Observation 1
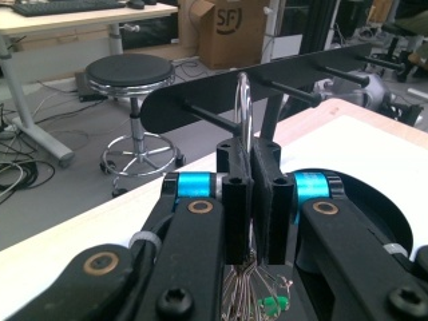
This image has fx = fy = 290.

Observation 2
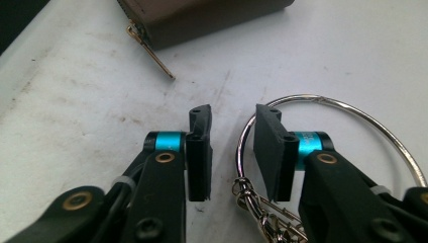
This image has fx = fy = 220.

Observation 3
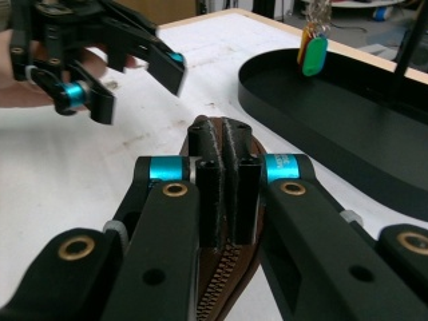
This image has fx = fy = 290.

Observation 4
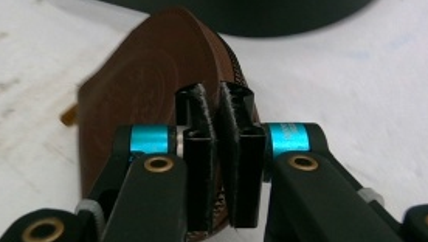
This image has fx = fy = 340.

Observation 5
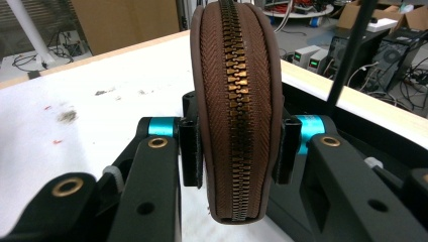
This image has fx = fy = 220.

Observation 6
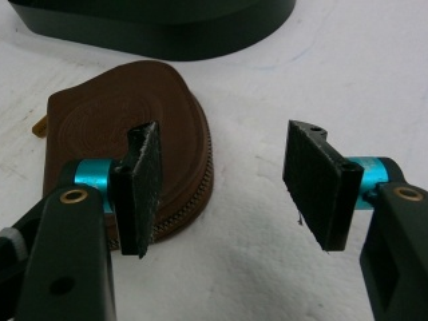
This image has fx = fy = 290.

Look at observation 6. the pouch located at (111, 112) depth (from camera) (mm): 152
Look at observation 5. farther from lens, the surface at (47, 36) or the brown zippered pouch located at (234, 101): surface at (47, 36)
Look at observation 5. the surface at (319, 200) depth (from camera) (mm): 73
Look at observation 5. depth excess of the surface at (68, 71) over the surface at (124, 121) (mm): 133
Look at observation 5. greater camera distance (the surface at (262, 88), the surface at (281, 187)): surface at (281, 187)
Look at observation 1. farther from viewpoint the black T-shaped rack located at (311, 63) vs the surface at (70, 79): surface at (70, 79)
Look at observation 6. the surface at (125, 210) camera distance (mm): 78
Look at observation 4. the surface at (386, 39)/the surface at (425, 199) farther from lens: surface at (386, 39)
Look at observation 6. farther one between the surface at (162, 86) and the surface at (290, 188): surface at (162, 86)
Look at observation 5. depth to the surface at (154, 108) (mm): 327
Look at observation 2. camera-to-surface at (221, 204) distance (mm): 100
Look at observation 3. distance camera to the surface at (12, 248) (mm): 212
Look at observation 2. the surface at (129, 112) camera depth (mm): 113
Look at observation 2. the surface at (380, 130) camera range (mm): 120
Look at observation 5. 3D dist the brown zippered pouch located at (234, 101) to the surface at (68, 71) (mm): 480
